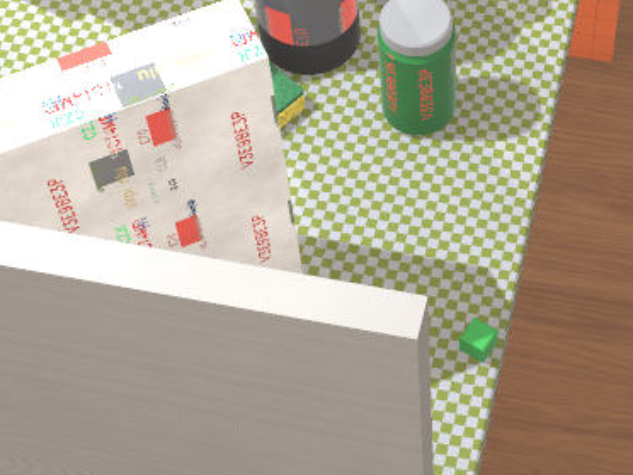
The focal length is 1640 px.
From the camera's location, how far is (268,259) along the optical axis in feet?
4.168

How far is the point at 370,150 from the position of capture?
138.7 centimetres

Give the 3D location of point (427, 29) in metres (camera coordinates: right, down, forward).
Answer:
(0.088, -0.164, 1.295)

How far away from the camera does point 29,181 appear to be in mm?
1082

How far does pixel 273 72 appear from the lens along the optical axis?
1.405 m

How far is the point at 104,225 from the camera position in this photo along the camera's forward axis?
45.38 inches

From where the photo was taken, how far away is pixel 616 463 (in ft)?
6.629

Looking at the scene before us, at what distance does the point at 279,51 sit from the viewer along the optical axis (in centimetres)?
141.9

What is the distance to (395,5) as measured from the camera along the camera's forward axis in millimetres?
1310

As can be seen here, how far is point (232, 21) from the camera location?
1092 millimetres
